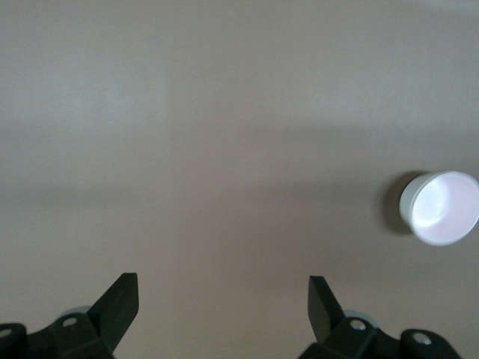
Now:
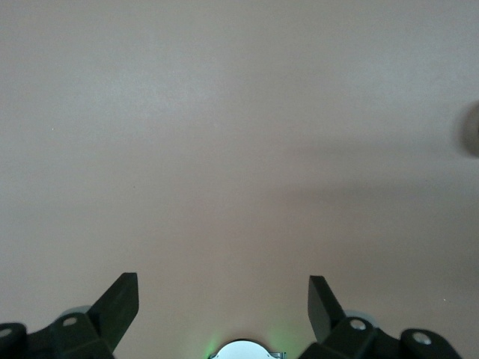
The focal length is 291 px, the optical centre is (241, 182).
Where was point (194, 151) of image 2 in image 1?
[52, 217]
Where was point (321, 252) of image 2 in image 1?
[219, 337]
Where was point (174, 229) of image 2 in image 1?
[29, 313]
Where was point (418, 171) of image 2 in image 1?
[334, 248]
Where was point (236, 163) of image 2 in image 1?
[109, 233]
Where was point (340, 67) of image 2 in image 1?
[241, 123]
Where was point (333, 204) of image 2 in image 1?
[233, 284]
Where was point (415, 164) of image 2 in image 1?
[330, 239]
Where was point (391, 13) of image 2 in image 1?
[302, 62]
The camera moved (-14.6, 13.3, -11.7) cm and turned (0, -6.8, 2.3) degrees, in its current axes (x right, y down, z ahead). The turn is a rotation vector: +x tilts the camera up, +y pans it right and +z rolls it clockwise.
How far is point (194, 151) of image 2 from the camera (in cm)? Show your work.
Same point in image 1: (52, 217)
Lens distortion: small
Without the rotation = (52, 217) rotated by (0, 6.8, -2.3) degrees = (99, 221)
Shift in x = 99 - 194 = -95 px
Pixels from centre = 99 - 241 = -142 px
Depth = (focal length * move right - pixels from centre * move ahead) / shift = (291 * (-14.6) - (-142) * (-11.7)) / (-95) = (-4248.6 - 1661.4) / (-95) = -5910 / (-95) = 62.2 cm
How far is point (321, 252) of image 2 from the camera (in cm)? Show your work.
Same point in image 1: (219, 337)
Lens distortion: small
Without the rotation = (219, 337) rotated by (0, 6.8, -2.3) degrees = (260, 337)
Shift in y = 337 - 252 = 85 px
Pixels from centre = 337 - 182 = 155 px
Depth = (focal length * move down - pixels from centre * move ahead) / shift = (291 * 13.3 - 155 * (-11.7)) / 85 = (3870.3 - (-1813.5)) / 85 = 5683.8 / 85 = 66.9 cm
